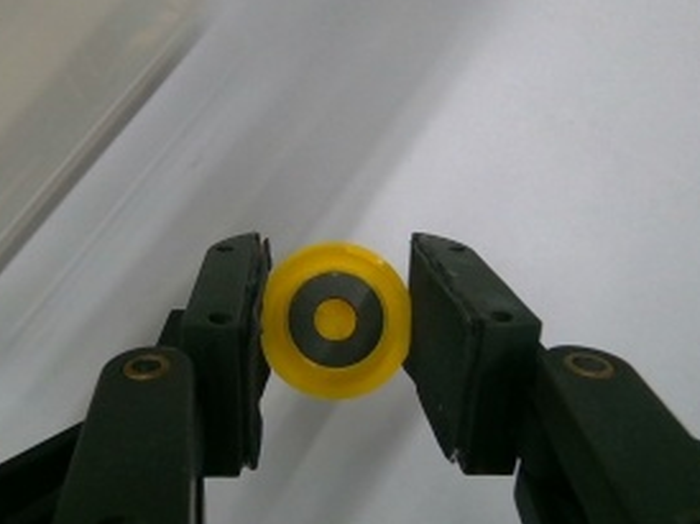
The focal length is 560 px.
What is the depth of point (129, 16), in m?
0.158
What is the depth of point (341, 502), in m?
0.130
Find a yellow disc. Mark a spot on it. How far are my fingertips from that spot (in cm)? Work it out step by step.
Where the fingertips would meet: pixel (348, 291), depth ≈ 11.2 cm
Yellow disc: pixel (330, 259), depth ≈ 9.6 cm
Forward = object depth - fingertip depth = 9.6 - 11.2 = -1.6 cm
Right of the fingertips ≈ -0.4 cm
Down from the fingertips ≈ -0.6 cm
Total distance = √(forward² + right² + down²) = √((-1.6)² + (-0.4)² + (-0.6)²) = 1.8 cm
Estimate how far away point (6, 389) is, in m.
0.135
